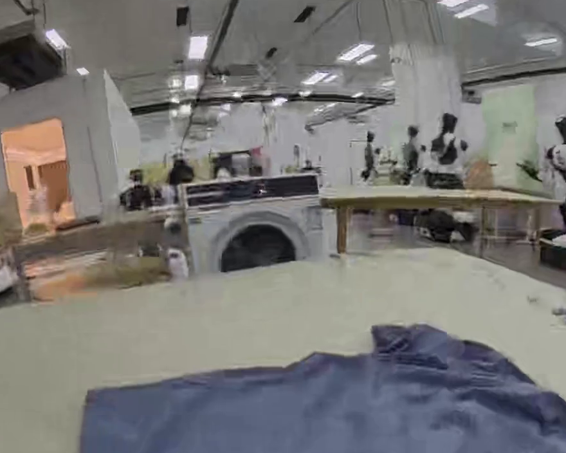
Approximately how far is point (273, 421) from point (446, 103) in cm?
724.5

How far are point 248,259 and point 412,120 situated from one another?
19.568ft

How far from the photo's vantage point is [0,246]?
1.25m

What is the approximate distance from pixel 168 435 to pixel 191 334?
30.6cm

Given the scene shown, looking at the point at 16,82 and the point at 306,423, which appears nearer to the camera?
the point at 306,423

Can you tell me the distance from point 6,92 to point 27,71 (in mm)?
838

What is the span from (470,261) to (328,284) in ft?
1.82

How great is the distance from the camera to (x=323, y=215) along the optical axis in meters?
1.70

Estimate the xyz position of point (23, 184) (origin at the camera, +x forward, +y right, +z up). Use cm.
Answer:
(532.3, -435.5, 100.4)

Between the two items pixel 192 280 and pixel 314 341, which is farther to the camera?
pixel 192 280

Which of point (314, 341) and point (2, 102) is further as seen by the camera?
point (2, 102)

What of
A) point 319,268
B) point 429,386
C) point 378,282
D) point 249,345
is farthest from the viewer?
point 319,268

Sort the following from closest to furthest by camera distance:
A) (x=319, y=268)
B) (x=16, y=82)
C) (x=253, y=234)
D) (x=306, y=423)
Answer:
(x=306, y=423), (x=319, y=268), (x=253, y=234), (x=16, y=82)

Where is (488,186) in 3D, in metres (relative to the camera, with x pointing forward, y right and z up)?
(2.499, 1.501, 0.372)

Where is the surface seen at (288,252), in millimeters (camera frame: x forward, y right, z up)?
(1627, 24, -113)

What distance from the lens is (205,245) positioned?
1.49 metres

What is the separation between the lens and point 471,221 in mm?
4268

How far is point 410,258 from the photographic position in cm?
115.3

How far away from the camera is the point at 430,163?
4761 mm

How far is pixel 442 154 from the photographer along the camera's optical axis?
4.28 m

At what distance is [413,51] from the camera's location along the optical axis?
6.21 meters

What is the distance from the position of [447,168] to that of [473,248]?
0.97m

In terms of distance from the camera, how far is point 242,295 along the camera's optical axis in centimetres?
86.4
